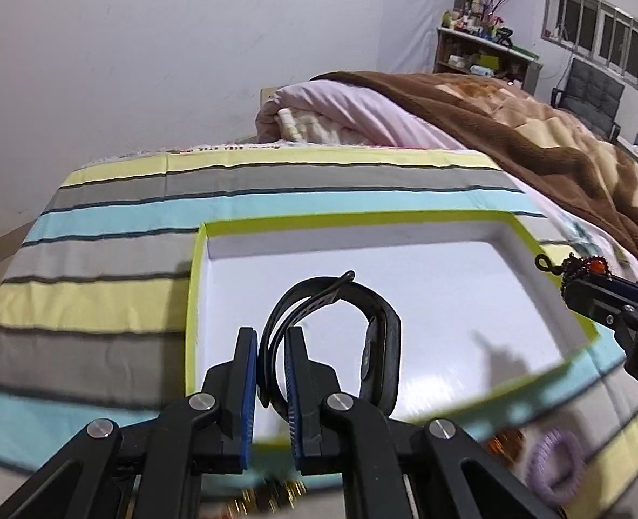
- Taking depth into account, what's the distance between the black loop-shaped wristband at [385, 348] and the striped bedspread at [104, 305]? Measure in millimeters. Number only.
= 188
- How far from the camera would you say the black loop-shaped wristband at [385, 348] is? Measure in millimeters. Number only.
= 122
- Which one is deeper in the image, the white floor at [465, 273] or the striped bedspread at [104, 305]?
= white floor
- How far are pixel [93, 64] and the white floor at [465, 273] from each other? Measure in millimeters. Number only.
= 1170
